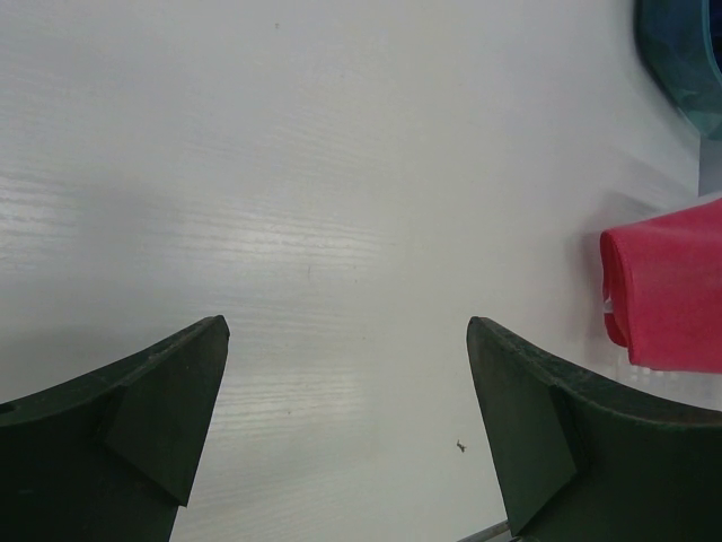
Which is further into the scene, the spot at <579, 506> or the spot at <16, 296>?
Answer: The spot at <16, 296>.
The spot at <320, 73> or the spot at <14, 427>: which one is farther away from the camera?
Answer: The spot at <320, 73>.
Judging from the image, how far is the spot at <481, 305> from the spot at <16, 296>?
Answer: 0.281 metres.
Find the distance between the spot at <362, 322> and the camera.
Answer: 0.268 metres.
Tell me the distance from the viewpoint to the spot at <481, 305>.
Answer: 0.338 metres.
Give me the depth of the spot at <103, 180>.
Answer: 0.184 metres.
